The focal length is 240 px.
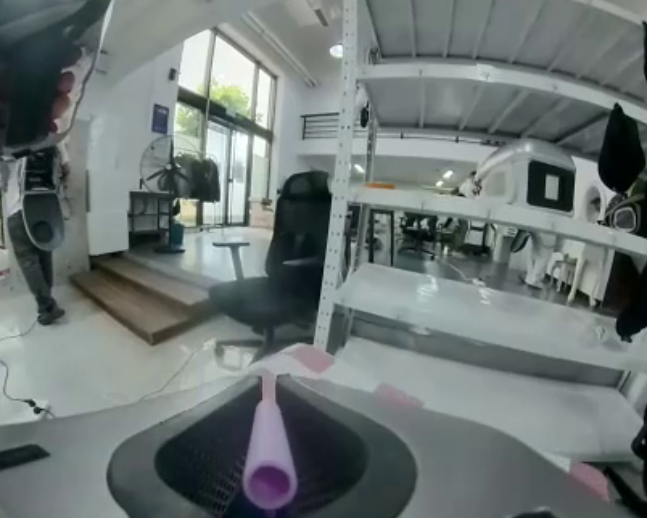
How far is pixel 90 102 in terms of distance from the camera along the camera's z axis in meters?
1.777

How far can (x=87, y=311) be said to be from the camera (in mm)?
1441

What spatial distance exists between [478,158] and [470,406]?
6.200 meters

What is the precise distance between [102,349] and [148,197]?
238.7cm

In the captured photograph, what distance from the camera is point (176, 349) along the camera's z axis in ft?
4.411

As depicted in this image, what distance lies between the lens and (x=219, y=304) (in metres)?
1.171

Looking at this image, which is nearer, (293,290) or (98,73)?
(293,290)

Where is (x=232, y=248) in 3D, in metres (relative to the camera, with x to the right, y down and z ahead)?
(-0.535, -0.061, 1.366)

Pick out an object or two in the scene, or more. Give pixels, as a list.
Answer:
- straw (267, 462)

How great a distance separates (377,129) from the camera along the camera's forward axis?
1.248 m

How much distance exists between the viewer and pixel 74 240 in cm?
180.1

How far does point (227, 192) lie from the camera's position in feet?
15.757

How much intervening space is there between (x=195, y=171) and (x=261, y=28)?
10.106 feet

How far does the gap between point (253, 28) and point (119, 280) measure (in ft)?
15.990

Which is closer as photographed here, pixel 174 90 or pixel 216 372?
pixel 216 372

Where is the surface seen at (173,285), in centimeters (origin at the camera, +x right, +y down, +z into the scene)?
(-127.3, 23.7, 181.8)

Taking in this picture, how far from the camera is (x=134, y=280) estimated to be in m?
1.778

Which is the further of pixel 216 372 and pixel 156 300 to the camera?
pixel 156 300
